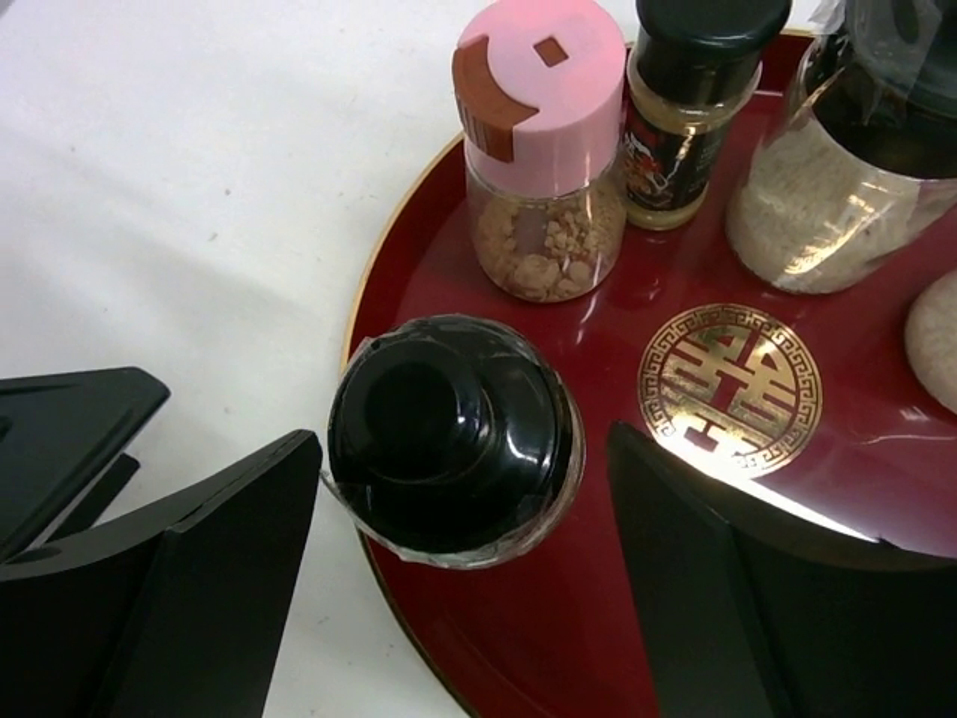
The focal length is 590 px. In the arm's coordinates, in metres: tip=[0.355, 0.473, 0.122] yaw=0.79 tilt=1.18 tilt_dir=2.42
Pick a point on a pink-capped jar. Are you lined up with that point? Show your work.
Pink-capped jar: at (542, 150)
Where the gripper would land if it went straight down: (461, 440)
Gap right in the picture ~ 0.024 m
Gap up in the picture ~ 0.076 m
Picture right, in the arm's axes = (cos(yaw), sin(yaw)) = (cos(0.79), sin(0.79)) = (0.704, 0.710)
Picture up, in the arm's axes = (-sin(yaw), cos(yaw)) = (-0.710, 0.704)
Move = gap right * picture right + gap up * picture up = 0.024 * (0.704, 0.710) + 0.076 * (-0.710, 0.704) = (-0.037, 0.071) m
New position = tip + move = (0.355, 0.473) + (-0.037, 0.071) = (0.318, 0.544) m
Length of the move = sqrt((-0.037)**2 + 0.071**2) = 0.080 m
Lined up (within 0.02 m)? 0.080 >= 0.02, so no
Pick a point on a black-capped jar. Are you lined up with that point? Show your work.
Black-capped jar: at (453, 434)
Where the gripper would land if it went straight down: (461, 440)
Gap right in the picture ~ 0.007 m
Gap up in the picture ~ -0.007 m
Picture right, in the arm's axes = (cos(yaw), sin(yaw)) = (cos(0.79), sin(0.79)) = (0.704, 0.710)
Picture up, in the arm's axes = (-sin(yaw), cos(yaw)) = (-0.710, 0.704)
Move = gap right * picture right + gap up * picture up = 0.007 * (0.704, 0.710) + (-0.007) * (-0.710, 0.704) = (0.010, 0.000) m
New position = tip + move = (0.355, 0.473) + (0.010, 0.000) = (0.365, 0.473) m
Length of the move = sqrt(0.010**2 + 0.000**2) = 0.010 m
Lined up (within 0.02 m)? 0.010 < 0.02, so yes
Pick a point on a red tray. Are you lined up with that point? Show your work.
Red tray: at (583, 643)
Where the gripper would land if it went straight down: (461, 440)
Gap right in the picture ~ 0.029 m
Gap up in the picture ~ -0.060 m
Picture right, in the arm's axes = (cos(yaw), sin(yaw)) = (cos(0.79), sin(0.79)) = (0.704, 0.710)
Picture up, in the arm's axes = (-sin(yaw), cos(yaw)) = (-0.710, 0.704)
Move = gap right * picture right + gap up * picture up = 0.029 * (0.704, 0.710) + (-0.060) * (-0.710, 0.704) = (0.063, -0.022) m
New position = tip + move = (0.355, 0.473) + (0.063, -0.022) = (0.418, 0.451) m
Length of the move = sqrt(0.063**2 + (-0.022)**2) = 0.067 m
Lined up (within 0.02 m)? 0.067 >= 0.02, so no
